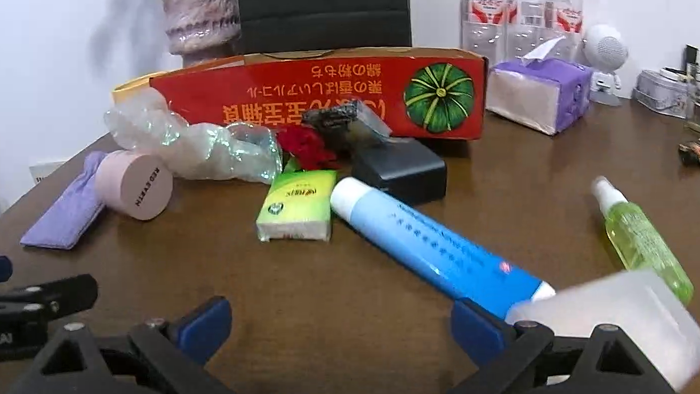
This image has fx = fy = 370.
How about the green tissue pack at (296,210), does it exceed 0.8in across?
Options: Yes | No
Yes
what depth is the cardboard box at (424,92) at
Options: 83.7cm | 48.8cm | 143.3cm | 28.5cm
28.5cm
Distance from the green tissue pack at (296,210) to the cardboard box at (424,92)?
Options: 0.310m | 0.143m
0.143m
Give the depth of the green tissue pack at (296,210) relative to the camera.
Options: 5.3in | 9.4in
9.4in
